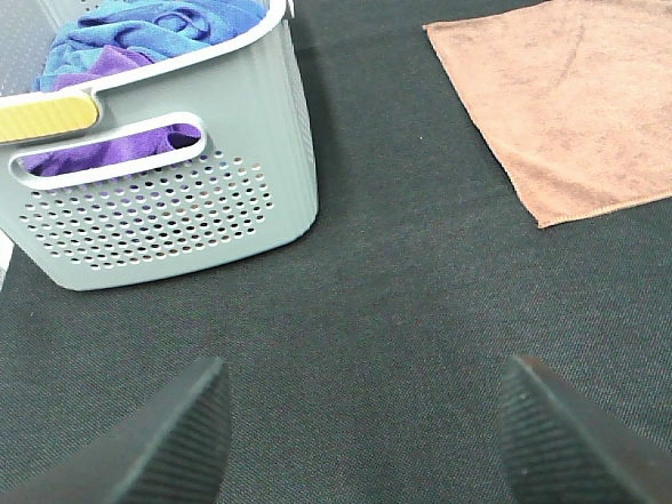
Tell me how much farther the gripper must advance to line up with the purple cloth at (x=137, y=148). Approximately 29.7 cm.
Which direction, left or right, aligns the end effector with the purple cloth at (x=137, y=148)? Left.
